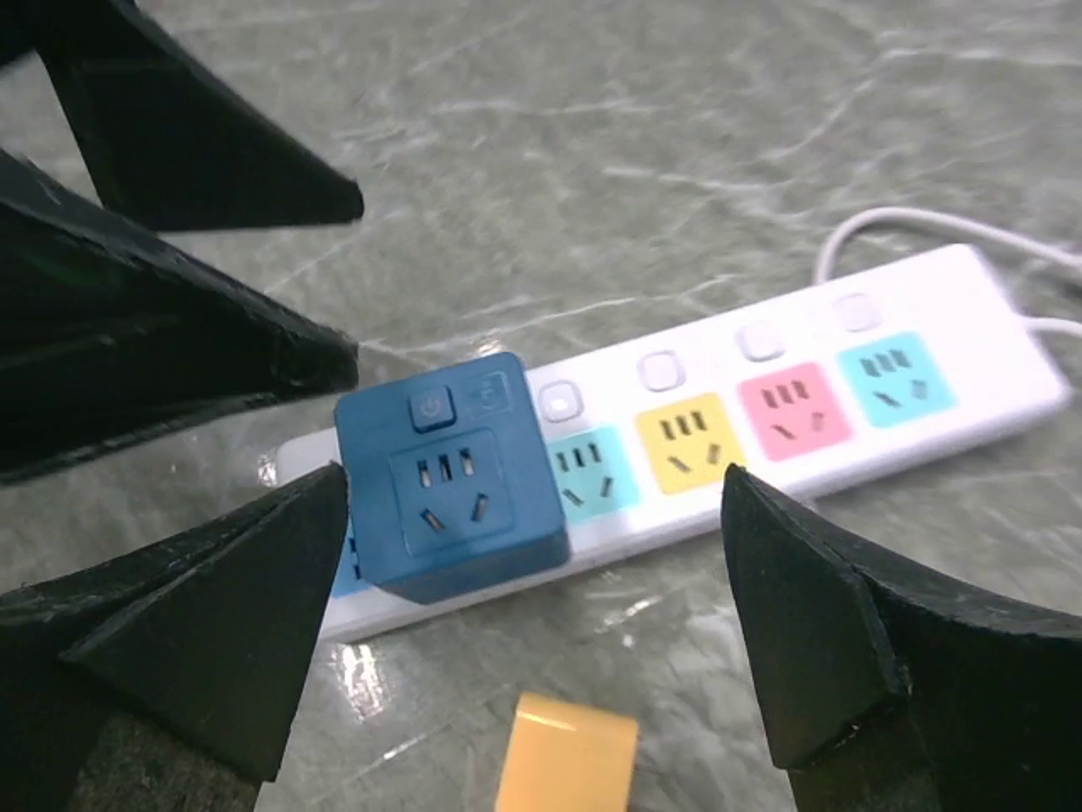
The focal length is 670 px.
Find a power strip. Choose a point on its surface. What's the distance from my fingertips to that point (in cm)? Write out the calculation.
Where the fingertips would meet: pixel (530, 485), depth ≈ 14.9 cm
Power strip: pixel (847, 381), depth ≈ 25.6 cm
Ahead = object depth - fingertip depth = 25.6 - 14.9 = 10.7 cm
Right of the fingertips ≈ 11.9 cm
Down from the fingertips ≈ -2.7 cm
Straight-line distance = √(ahead² + right² + down²) = √(10.7² + 11.9² + (-2.7)²) = 16.2 cm
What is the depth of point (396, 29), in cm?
39.1
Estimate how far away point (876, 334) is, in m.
0.263
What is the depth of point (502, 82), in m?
0.371
